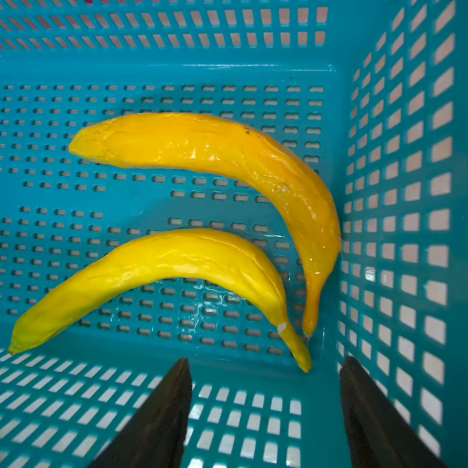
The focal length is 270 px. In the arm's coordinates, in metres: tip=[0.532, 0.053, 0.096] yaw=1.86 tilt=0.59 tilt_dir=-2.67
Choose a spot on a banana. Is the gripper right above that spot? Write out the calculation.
Banana: pixel (209, 254)
Spot straight below the gripper: (277, 328)
Gap right in the image ≈ -0.038 m
Gap up in the image ≈ 0.040 m
Image right, in the arm's axes = (cos(yaw), sin(yaw)) = (cos(1.86), sin(1.86)) = (-0.285, 0.958)
Image up, in the arm's axes = (-sin(yaw), cos(yaw)) = (-0.958, -0.285)
Move = gap right × image right + gap up × image up = -0.038 × (-0.285, 0.958) + 0.040 × (-0.958, -0.285) = (-0.027, -0.048) m
New position = tip + move = (0.532, 0.053) + (-0.027, -0.048) = (0.505, 0.005) m
Distance to move = √((-0.027)² + (-0.048)²) = 0.055 m
Lined up (within 0.02 m)? 0.055 ≥ 0.02, so no
